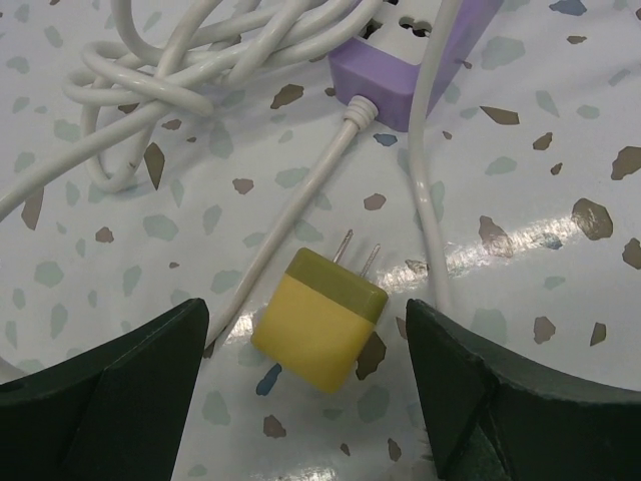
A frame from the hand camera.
Please determine whether the purple power strip exceeds 200 mm in straight-line distance from the gripper's fingertips. Format: JSON
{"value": false}
Is the purple power strip down or up from the yellow plug as it appears in the image? Format: JSON
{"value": "up"}
